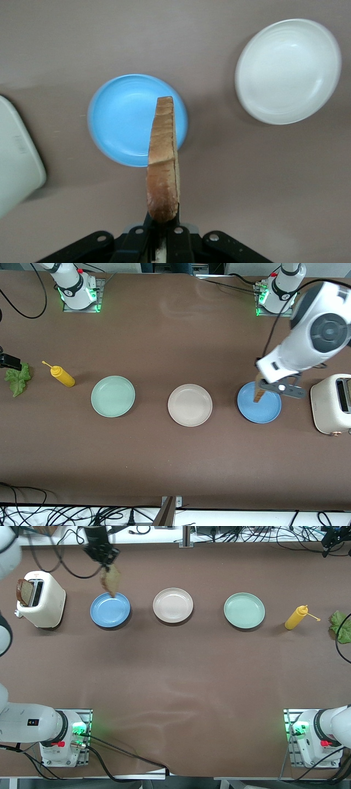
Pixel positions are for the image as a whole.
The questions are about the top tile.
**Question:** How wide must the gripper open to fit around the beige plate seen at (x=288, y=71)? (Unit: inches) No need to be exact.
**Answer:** 8 in

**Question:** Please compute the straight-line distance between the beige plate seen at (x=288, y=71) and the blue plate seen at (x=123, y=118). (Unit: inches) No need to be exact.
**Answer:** 14 in

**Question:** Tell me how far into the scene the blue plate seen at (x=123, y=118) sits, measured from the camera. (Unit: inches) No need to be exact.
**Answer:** 18 in

